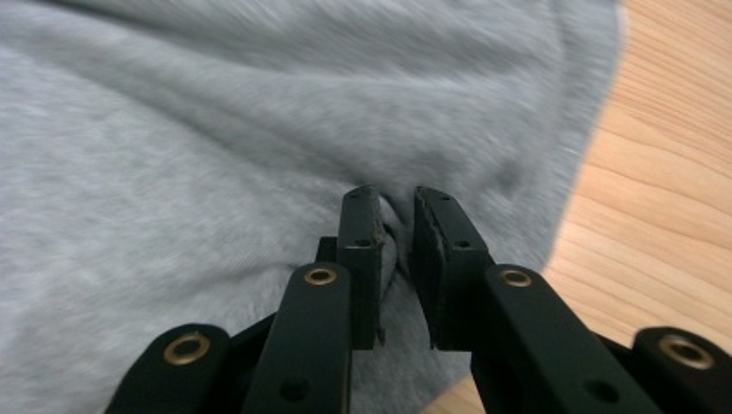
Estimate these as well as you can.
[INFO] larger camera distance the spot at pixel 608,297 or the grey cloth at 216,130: the spot at pixel 608,297
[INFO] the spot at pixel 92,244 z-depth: 4 inches
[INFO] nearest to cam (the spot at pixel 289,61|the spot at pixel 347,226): the spot at pixel 347,226
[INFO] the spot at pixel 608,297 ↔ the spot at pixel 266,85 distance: 5 inches
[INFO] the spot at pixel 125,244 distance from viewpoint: 4 inches
